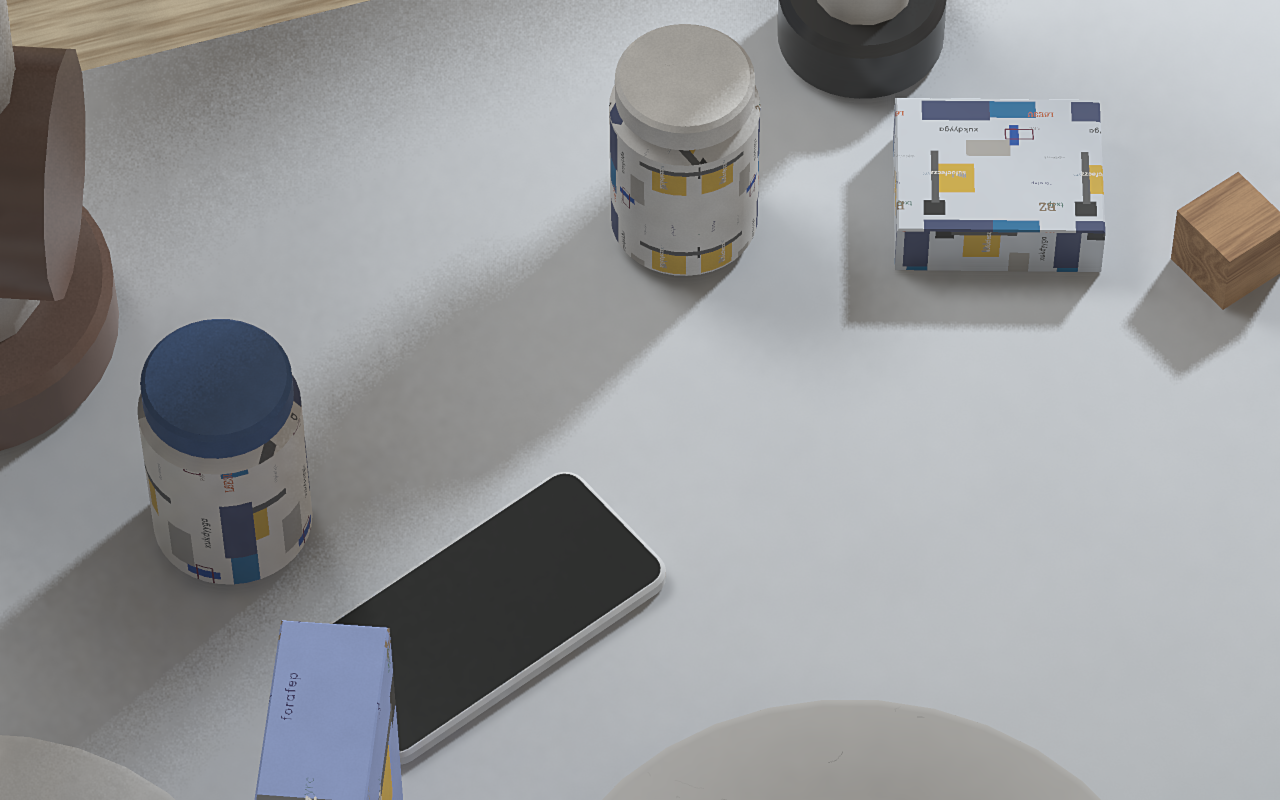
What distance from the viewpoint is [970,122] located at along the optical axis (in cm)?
220.6

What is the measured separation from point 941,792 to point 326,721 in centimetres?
28.0

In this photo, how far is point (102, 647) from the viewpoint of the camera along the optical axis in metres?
2.09

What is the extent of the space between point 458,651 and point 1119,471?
282mm

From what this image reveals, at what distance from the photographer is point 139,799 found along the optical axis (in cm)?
203.1

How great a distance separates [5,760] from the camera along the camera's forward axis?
2.04 m

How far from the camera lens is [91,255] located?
216.0 centimetres

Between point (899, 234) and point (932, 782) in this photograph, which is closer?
point (932, 782)

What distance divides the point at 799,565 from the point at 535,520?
107 millimetres

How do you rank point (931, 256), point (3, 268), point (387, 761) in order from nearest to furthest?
1. point (387, 761)
2. point (3, 268)
3. point (931, 256)

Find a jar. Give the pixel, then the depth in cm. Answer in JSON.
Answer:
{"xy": [684, 150], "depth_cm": 212.7}

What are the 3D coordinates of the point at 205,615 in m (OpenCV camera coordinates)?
(-0.173, 0.086, 2.100)

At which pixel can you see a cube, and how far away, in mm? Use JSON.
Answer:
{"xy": [1228, 240], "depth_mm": 2164}

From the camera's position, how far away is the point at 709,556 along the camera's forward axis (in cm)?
211.6

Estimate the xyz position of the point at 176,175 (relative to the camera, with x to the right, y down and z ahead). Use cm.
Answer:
(-19.6, -9.5, 222.8)

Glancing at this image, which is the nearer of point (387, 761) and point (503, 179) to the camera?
point (387, 761)

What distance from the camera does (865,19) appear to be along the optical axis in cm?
222.6

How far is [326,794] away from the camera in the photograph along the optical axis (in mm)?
1862

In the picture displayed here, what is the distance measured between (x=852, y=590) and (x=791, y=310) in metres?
0.14
